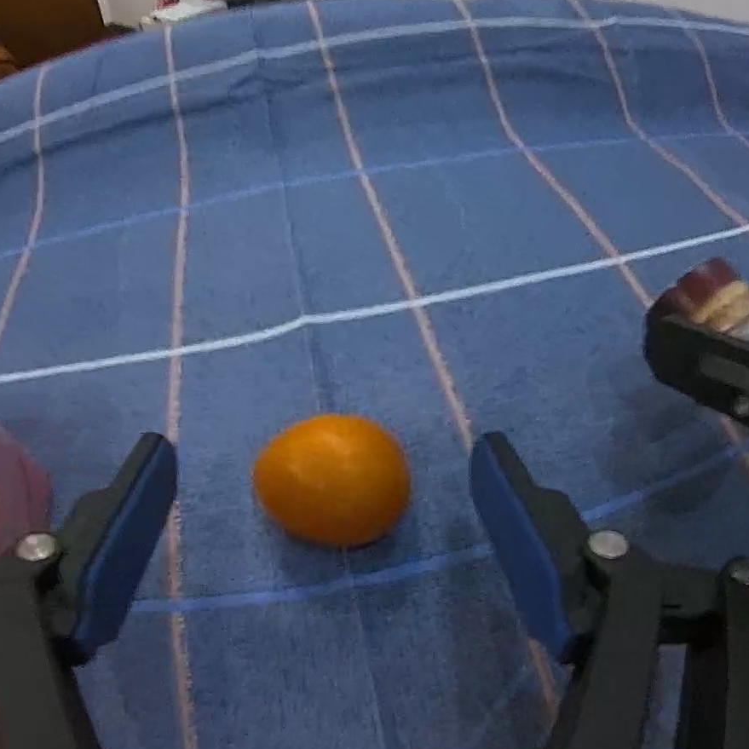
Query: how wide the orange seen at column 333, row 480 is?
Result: 38 mm.
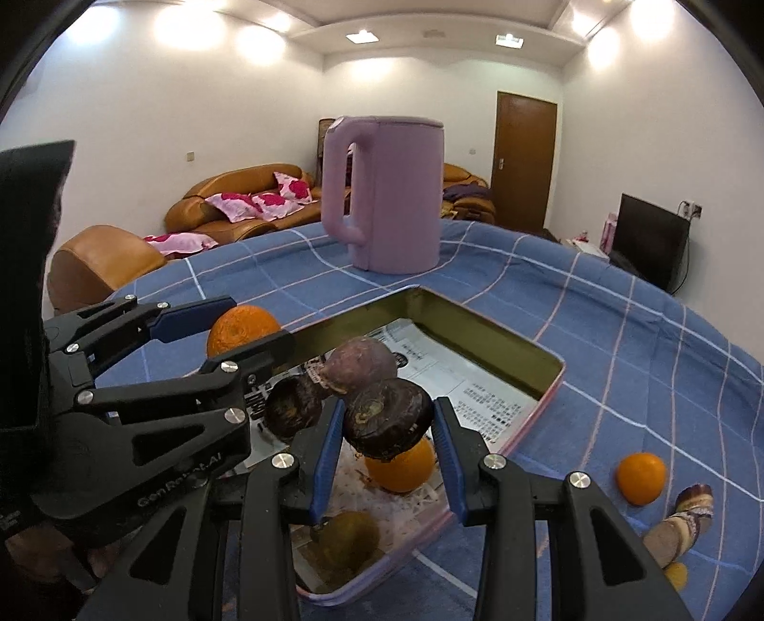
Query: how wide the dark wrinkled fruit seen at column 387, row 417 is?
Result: 37 mm.
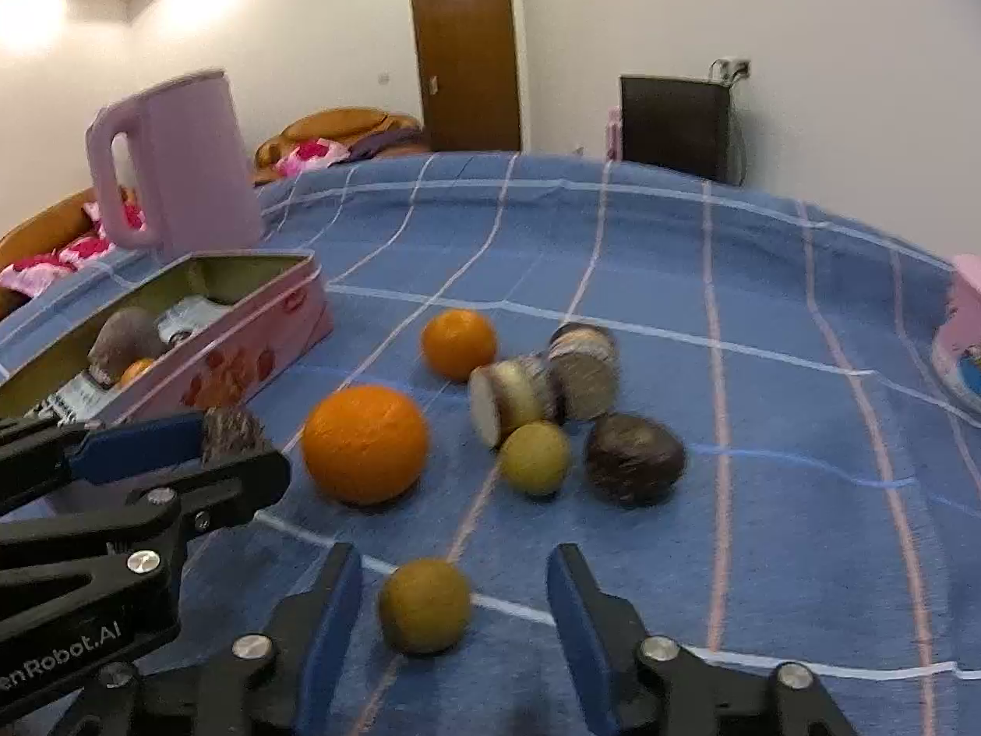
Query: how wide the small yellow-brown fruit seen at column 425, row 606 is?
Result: 26 mm.
